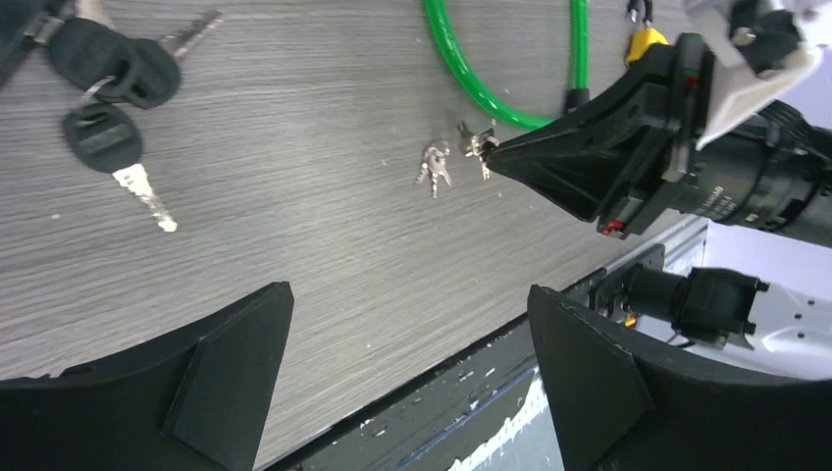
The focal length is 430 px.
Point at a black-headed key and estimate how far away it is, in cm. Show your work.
Pixel: (90, 51)
Opposite edges: (78, 86), (109, 28)
Size in pixels = sqrt((109 - 78)**2 + (86 - 28)**2) = 66 px
Actual size ~ 2.6 cm
Distance = focal length * actual size / size in pixels = 430 * 2.6 / 66 = 16.9 cm
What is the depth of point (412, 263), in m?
0.320
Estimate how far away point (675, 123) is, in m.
0.188
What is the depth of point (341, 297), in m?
0.285
